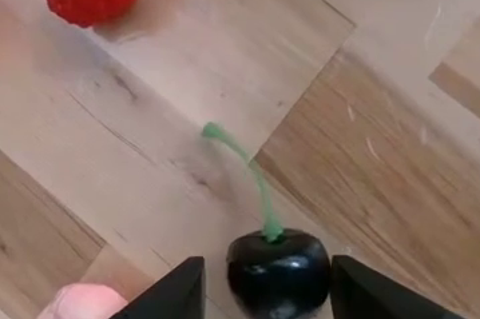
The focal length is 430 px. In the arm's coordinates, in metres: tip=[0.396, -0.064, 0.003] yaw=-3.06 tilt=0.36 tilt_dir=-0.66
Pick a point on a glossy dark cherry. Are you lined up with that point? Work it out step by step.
Glossy dark cherry: pixel (277, 276)
Spot straight below the gripper: (274, 272)
Error right in the picture ≈ 0.001 m
Error up in the picture ≈ 0.000 m
Picture right, in the arm's axes = (cos(yaw), sin(yaw)) = (cos(-3.06), sin(-3.06)) = (-0.997, -0.082)
Picture up, in the arm's axes = (-sin(yaw), cos(yaw)) = (0.082, -0.997)
Move = error right × picture right + error up × picture up = 0.001 × (-0.997, -0.082) + 0.000 × (0.082, -0.997) = (-0.001, 0.000) m
Target = tip + move = (0.396, -0.064) + (-0.001, 0.000) = (0.395, -0.064) m
Distance to move = √((-0.001)² + 0.000²) = 0.001 m
Lined up (within 0.02 m)? 0.001 < 0.02, so yes
